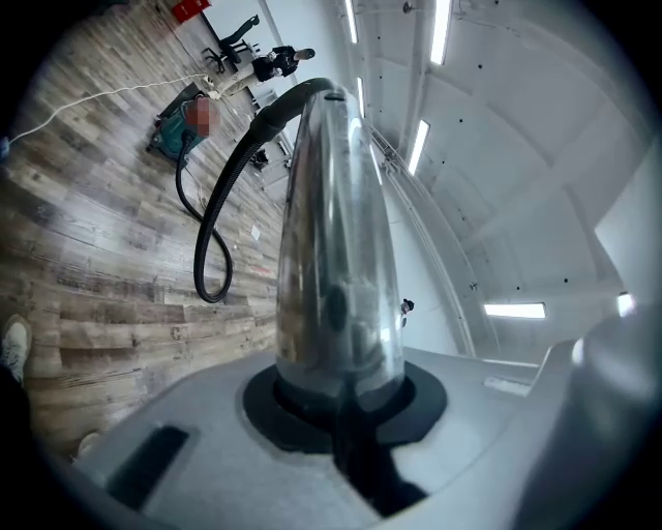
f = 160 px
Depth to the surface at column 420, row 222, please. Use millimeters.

approx. 3295 millimeters

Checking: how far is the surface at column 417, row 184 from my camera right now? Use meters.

approx. 3.148 meters

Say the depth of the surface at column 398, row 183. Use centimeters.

approx. 362.1 centimeters

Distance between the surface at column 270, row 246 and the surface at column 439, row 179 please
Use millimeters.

approx. 3900 millimeters

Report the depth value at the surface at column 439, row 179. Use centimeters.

approx. 307.6 centimeters

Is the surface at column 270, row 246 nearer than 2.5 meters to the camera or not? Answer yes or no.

yes

